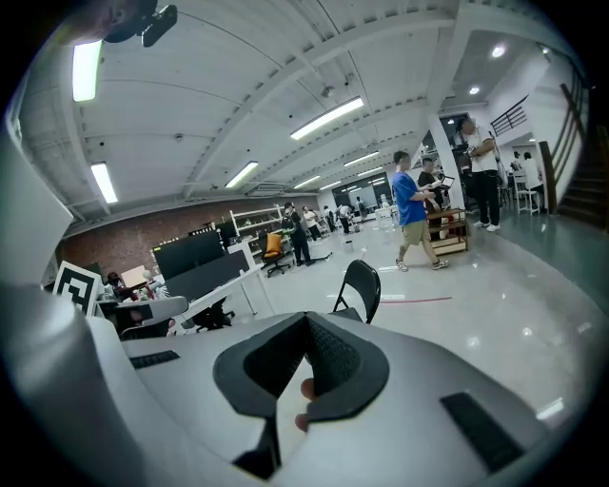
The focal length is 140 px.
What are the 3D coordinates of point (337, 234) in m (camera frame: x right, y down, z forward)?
(1.214, -0.299, 5.682)

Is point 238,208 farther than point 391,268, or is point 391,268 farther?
point 238,208

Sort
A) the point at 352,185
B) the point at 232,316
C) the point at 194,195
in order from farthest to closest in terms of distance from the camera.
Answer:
the point at 352,185 → the point at 194,195 → the point at 232,316

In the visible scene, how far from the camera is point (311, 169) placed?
200.91 inches

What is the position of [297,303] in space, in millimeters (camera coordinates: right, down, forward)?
(-140, 907, 2007)

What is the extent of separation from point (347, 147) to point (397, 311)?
179.22 inches

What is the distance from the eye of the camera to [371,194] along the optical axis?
4.96 m

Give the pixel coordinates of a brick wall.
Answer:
(132,238)

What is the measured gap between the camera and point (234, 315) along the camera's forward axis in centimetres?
206.0

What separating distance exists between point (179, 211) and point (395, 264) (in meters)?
5.27

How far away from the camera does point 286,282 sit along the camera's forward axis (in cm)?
292.7

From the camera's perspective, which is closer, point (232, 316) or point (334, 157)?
point (232, 316)

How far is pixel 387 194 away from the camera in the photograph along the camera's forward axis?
4823mm

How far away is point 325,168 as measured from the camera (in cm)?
489.9

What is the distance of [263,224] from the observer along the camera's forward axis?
479.2cm

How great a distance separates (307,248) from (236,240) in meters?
2.17

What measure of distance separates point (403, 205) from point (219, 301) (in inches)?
104.85

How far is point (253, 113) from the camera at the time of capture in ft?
4.73
